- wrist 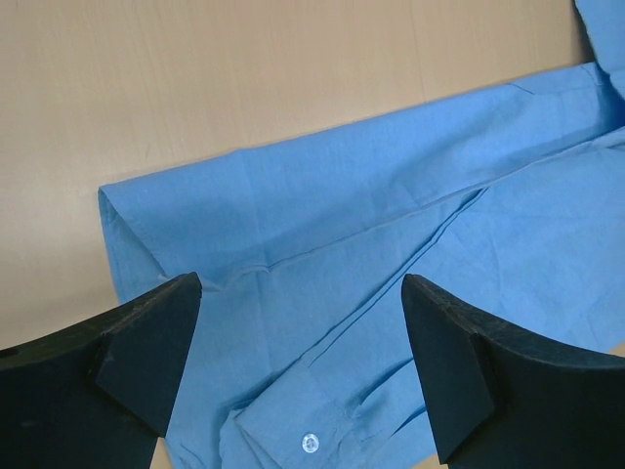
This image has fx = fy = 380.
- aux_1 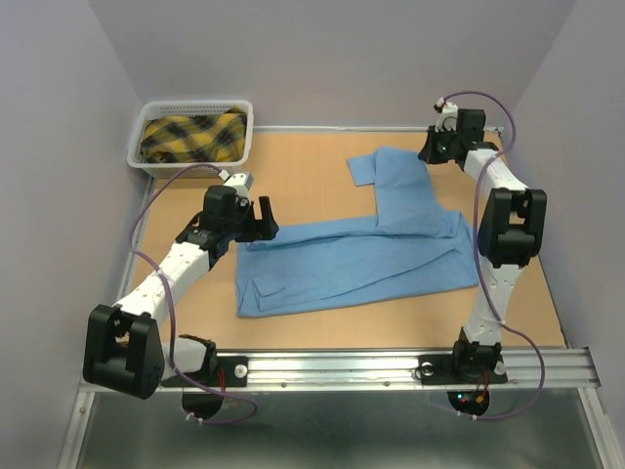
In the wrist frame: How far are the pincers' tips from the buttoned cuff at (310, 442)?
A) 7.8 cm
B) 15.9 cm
B
